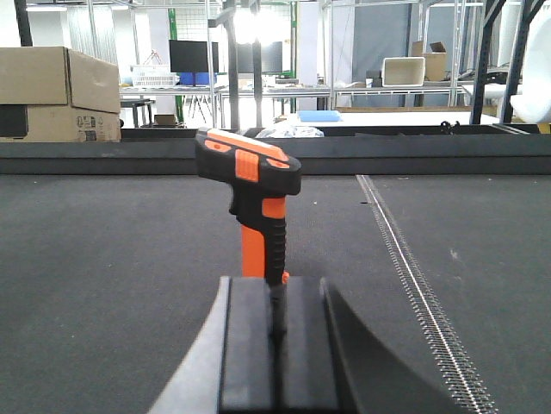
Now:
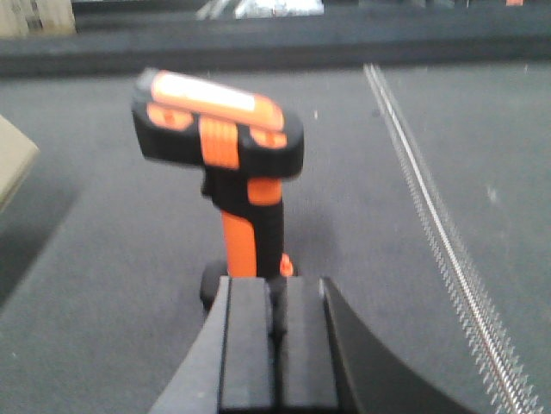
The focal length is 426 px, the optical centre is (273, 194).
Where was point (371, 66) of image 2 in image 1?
[362, 176]
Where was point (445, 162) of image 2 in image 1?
[418, 234]
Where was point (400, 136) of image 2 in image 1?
[383, 218]
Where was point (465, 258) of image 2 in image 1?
[429, 291]
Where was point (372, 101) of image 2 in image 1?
[362, 196]
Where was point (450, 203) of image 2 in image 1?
[420, 258]
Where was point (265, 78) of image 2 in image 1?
hidden
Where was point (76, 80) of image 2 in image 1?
[118, 177]
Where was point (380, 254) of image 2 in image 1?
[361, 286]
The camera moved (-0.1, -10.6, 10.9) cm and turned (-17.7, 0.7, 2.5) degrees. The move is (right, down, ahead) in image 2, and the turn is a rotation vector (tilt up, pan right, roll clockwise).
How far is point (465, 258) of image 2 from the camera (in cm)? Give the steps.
Match in image 1: (429, 291)
Lens distortion: small
Without the rotation = (429, 291) rotated by (17.7, -0.7, -2.5) degrees = (421, 151)
Parallax in y = 151 - 258 = -107 px
Pixels from centre = 151 - 194 = -43 px
Depth = (focal length * move down - pixels from centre * move ahead) / parallax = (426 * (-10.6) - (-43) * 10.9) / (-107) = (-4515.6 - (-468.7)) / (-107) = -4046.9 / (-107) = 37.8 cm
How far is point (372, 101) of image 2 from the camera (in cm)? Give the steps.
Match in image 1: (362, 196)
Lens distortion: small
Without the rotation = (362, 196) rotated by (17.7, -0.7, -2.5) degrees = (358, 56)
Parallax in y = 56 - 101 = -45 px
Pixels from centre = 56 - 194 = -138 px
Depth = (focal length * move down - pixels from centre * move ahead) / parallax = (426 * (-10.6) - (-138) * 10.9) / (-45) = (-4515.6 - (-1504.2)) / (-45) = -3011.4 / (-45) = 66.9 cm
